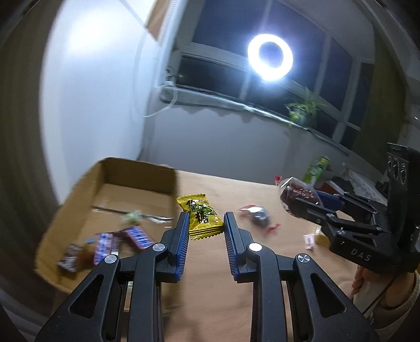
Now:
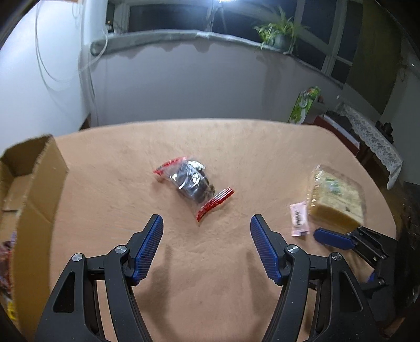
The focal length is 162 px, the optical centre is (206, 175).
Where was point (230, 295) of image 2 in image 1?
hidden
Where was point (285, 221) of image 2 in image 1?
[300, 242]
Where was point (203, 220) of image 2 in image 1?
[266, 236]
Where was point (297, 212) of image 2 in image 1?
[308, 238]
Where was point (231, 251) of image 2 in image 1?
[280, 251]
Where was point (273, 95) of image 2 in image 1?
[291, 163]
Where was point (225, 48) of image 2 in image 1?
[262, 123]
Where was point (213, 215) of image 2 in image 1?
[270, 235]
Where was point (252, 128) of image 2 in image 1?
hidden
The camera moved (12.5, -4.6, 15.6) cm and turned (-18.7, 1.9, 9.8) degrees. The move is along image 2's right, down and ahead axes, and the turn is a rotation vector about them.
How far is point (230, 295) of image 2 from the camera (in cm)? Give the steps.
In image 1: hidden, so can't triangulate
Estimated depth ≈ 11.3 cm
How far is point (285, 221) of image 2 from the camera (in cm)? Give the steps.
In image 1: (300, 242)
Lens distortion: too large to triangulate
Estimated depth ≈ 17.5 cm
